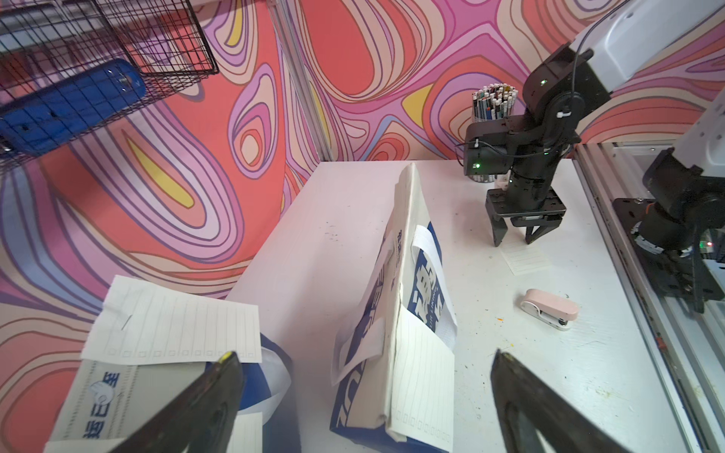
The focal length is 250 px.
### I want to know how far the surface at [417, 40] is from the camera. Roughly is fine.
About 599 mm

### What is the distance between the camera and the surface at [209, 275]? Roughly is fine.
About 532 mm

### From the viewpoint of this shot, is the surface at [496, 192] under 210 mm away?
No

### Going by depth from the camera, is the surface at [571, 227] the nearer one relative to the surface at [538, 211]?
No

